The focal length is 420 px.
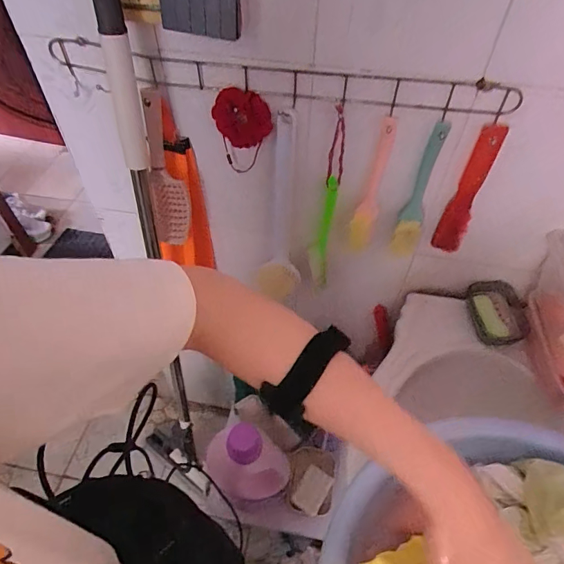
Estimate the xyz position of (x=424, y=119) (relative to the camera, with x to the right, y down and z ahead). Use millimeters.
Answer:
(177, -201, 520)

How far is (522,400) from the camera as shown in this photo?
0.676 metres

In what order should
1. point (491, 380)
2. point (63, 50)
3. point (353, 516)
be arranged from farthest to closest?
point (491, 380) > point (63, 50) > point (353, 516)

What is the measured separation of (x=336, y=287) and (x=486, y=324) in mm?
266

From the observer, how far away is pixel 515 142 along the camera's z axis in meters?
0.529

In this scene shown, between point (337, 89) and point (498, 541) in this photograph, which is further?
point (337, 89)

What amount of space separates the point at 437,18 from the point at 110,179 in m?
0.533

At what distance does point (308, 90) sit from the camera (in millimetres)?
511

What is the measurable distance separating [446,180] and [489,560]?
0.453m

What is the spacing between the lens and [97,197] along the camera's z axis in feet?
2.478

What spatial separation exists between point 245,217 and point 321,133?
205mm

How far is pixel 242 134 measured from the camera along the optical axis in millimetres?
557

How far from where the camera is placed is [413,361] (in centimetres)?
69.7

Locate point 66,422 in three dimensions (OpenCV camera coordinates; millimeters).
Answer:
(-133, 87, 258)

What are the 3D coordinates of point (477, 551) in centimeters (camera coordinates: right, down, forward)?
(12.6, 17.4, 27.0)

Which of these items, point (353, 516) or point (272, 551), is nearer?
point (353, 516)

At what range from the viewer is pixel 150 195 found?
0.621 metres

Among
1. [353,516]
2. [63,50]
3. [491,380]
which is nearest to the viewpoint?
[353,516]

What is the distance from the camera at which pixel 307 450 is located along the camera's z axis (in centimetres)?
92.8

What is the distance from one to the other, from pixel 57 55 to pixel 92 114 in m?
0.081

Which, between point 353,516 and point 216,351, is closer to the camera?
point 216,351

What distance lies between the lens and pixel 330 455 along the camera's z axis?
917 millimetres

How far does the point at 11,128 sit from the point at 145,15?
174.4cm
